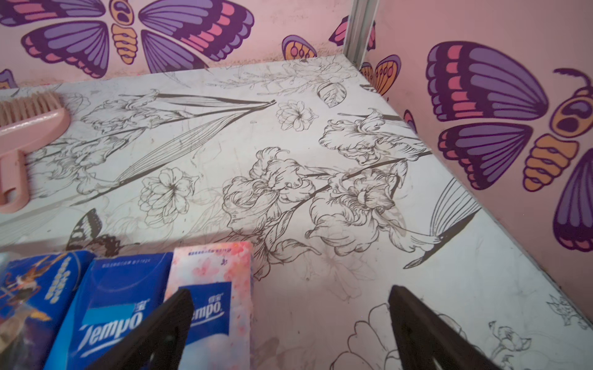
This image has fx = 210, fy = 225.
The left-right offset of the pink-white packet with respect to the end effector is 2.1 inches left.
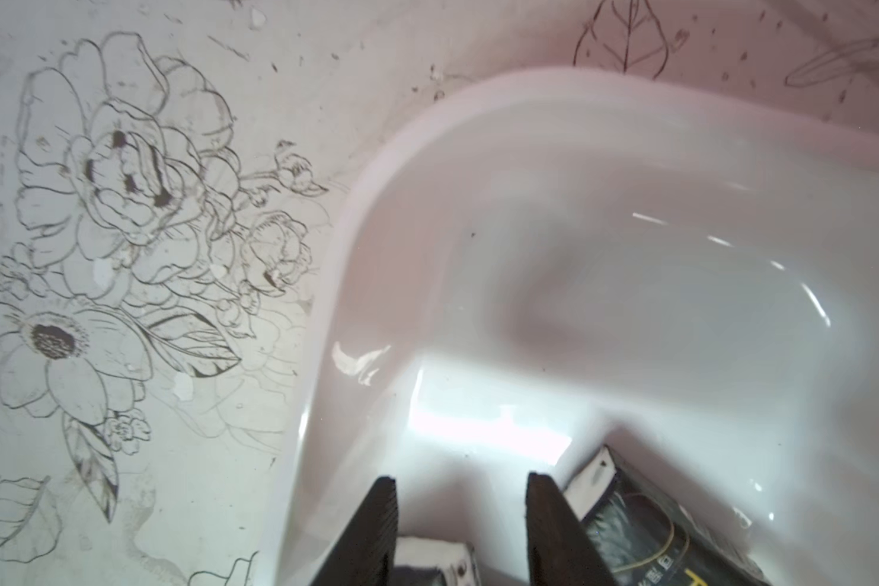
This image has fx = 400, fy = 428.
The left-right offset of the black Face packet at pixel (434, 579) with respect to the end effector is 0.4 inches left.
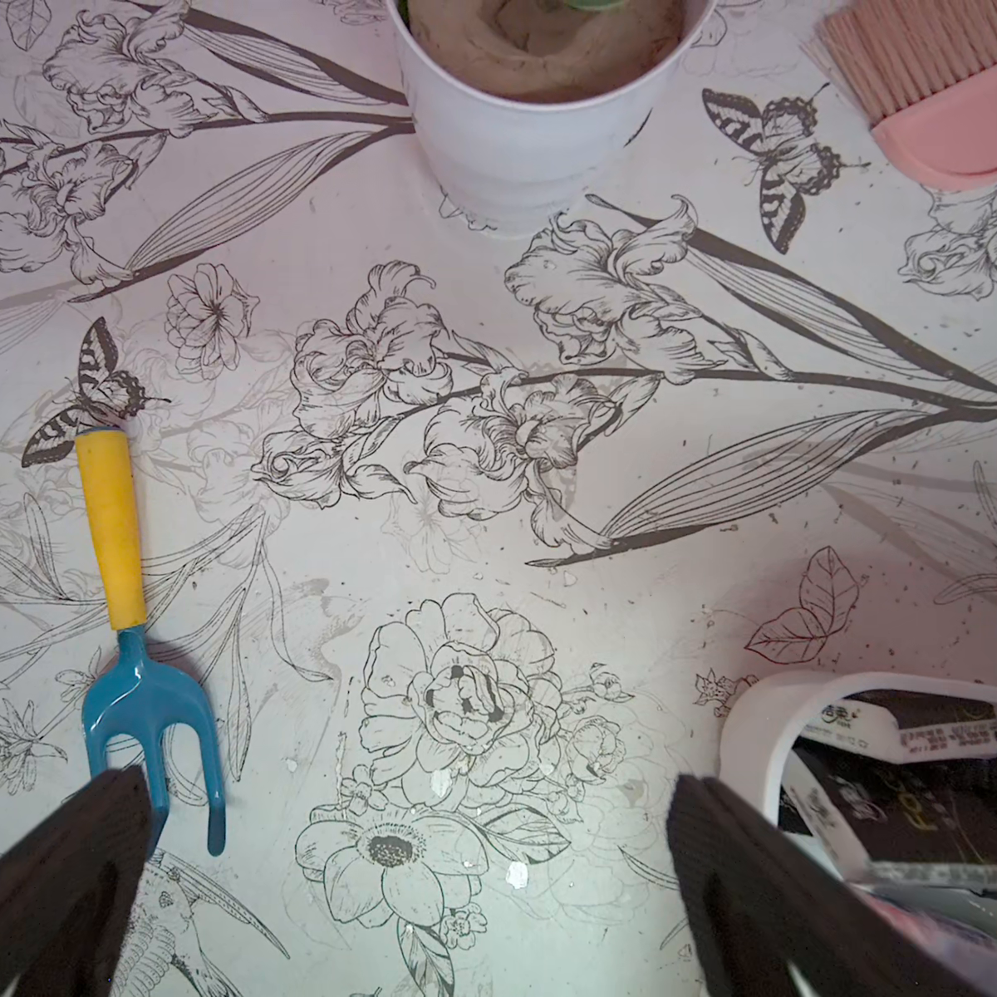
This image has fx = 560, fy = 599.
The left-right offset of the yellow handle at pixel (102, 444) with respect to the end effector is 6.7 inches left.
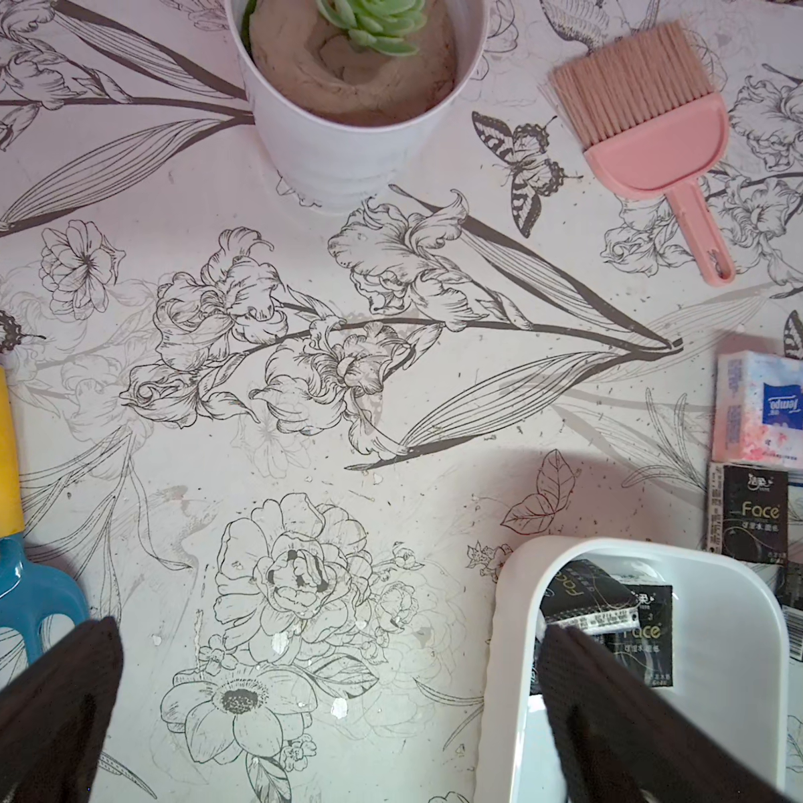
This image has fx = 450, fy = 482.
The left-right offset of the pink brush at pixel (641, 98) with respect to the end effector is 9.4 inches right.
